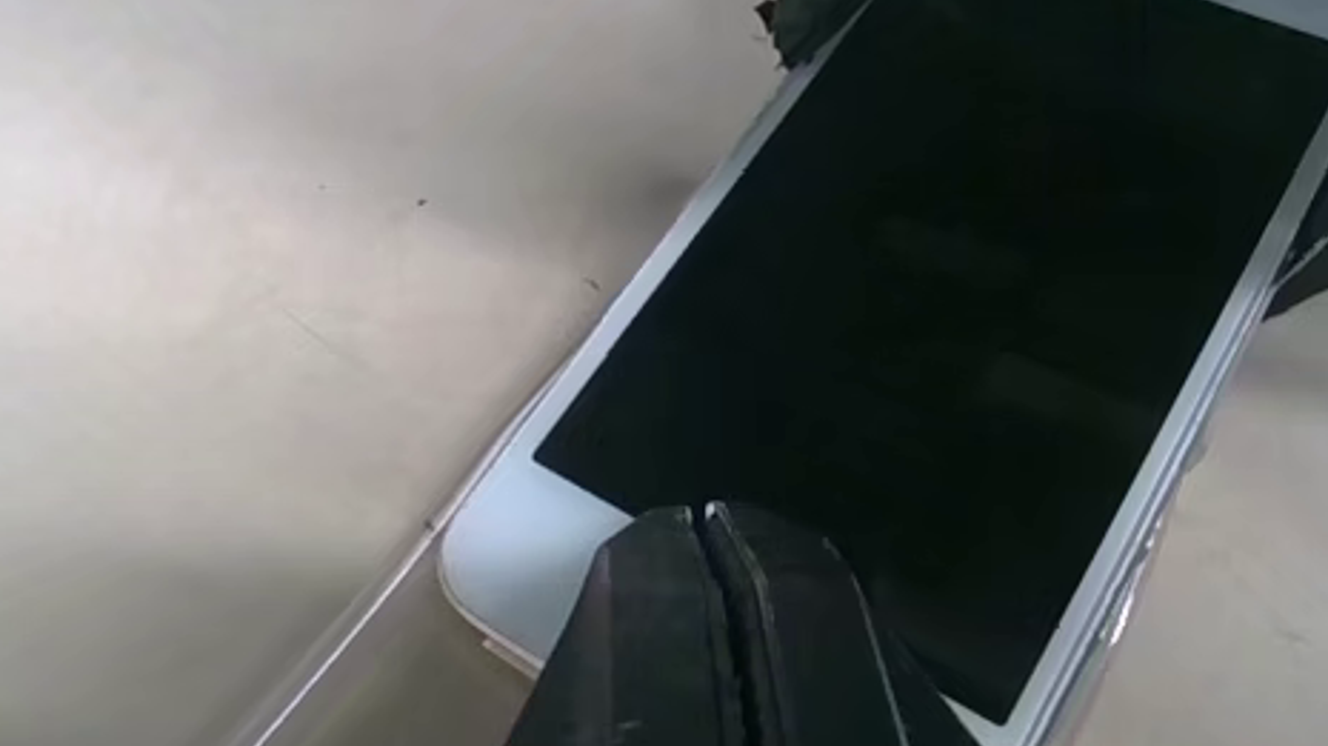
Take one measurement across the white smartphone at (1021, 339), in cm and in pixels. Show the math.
True size ~ 5.6 cm
Edge pixels: (700, 189), (1201, 424)
Size in pixels = sqrt((1201 - 700)**2 + (424 - 189)**2) = 553 px
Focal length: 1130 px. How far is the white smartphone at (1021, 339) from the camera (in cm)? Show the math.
Depth = focal length * true size / size in pixels = 1130 * 5.6 / 553 = 11.4 cm
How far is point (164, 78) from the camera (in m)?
0.142
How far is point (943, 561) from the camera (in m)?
0.103
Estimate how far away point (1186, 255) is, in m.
0.111
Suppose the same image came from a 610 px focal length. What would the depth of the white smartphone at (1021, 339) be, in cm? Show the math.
Depth = focal length * true size / size in pixels = 610 * 5.6 / 553 = 6.2 cm
